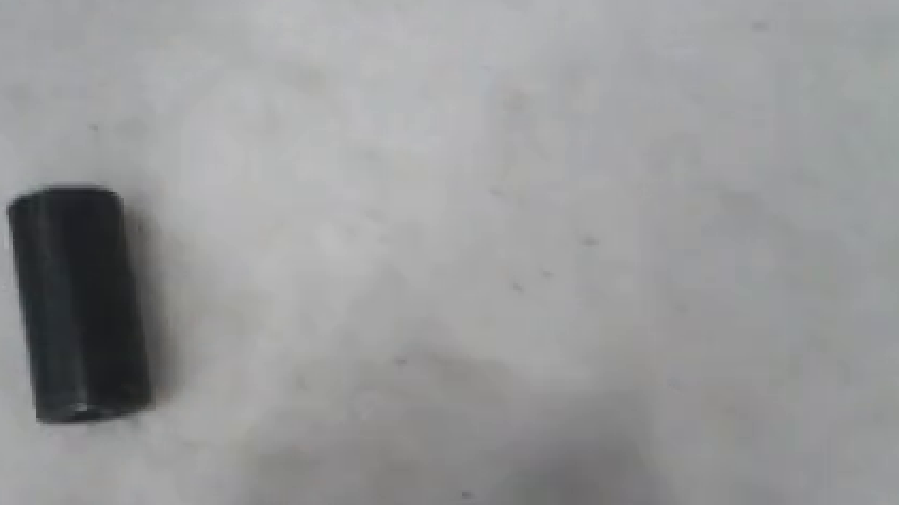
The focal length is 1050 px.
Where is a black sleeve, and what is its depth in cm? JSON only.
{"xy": [79, 303], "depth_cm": 13.4}
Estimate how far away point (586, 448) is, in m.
0.148
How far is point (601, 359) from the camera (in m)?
0.148
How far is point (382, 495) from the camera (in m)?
0.146
